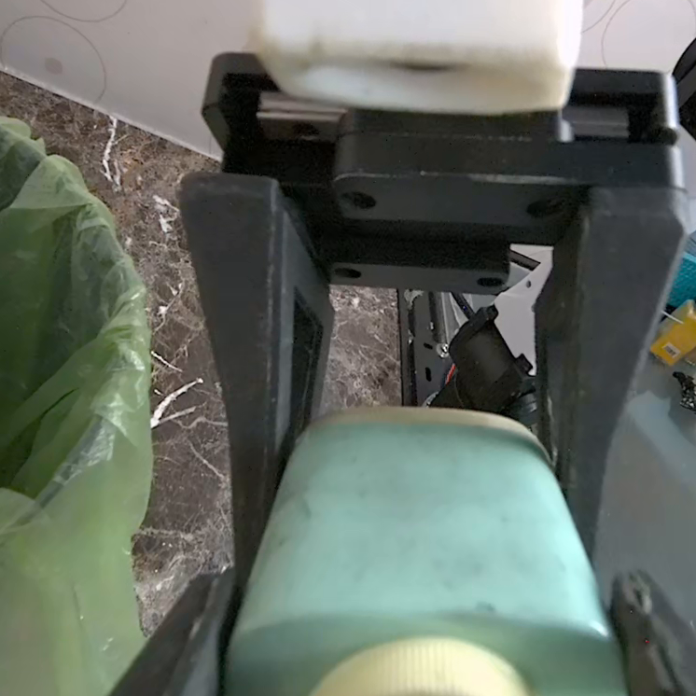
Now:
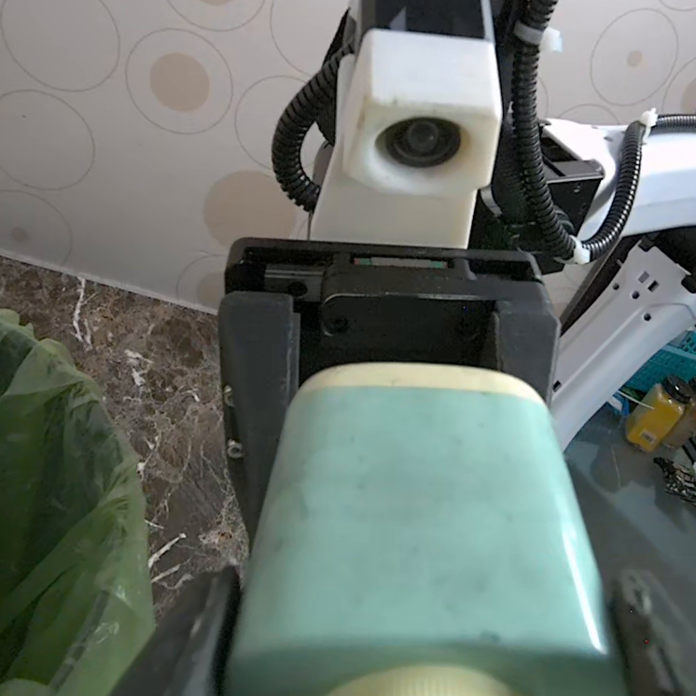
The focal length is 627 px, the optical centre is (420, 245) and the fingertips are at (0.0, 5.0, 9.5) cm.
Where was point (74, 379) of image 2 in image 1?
[82, 200]
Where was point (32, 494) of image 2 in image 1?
[40, 313]
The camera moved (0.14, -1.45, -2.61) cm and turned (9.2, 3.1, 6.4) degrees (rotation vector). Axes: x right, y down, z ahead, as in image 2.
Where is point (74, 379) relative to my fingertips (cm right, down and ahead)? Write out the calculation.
Match in image 1: (82, 200)
Lens distortion: small, but non-square pixels can throw off triangulation
Depth by eye ≈ 25.5 cm
Right of the camera ≈ -14.1 cm
Down from the camera ≈ 5.1 cm
From the fingertips = (right, down, depth) - fingertips = (-14.1, 5.1, 25.5) - (0.0, 5.0, 9.5) = (-14.1, 0.1, 16.0) cm
Between the fingers? no
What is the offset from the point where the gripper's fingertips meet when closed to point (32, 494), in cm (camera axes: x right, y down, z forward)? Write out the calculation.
Match in image 1: (40, 313)
Lens distortion: small
With the camera's turn undone = (40, 313) rotated by (-9.2, -3.1, -6.4) degrees = (-7, 470)
Disparity in x = -7 - 32 = -39 px
Pixels from centre = -7 - 420 = -427 px
Depth = (focal length · move right - pixels from centre · move ahead) / disparity = (627 · 0.14 - (-427) · (-2.61)) / (-39) = (87.78 - 1114.47) / (-39) = -1026.69 / (-39) = 26.3 cm
Right of the camera ≈ -16.4 cm
Down from the camera ≈ 9.7 cm
From the fingertips = (right, down, depth) - fingertips = (-16.4, 9.7, 26.3) - (0.0, 5.0, 9.5) = (-16.4, 4.7, 16.8) cm
Between the fingers? no
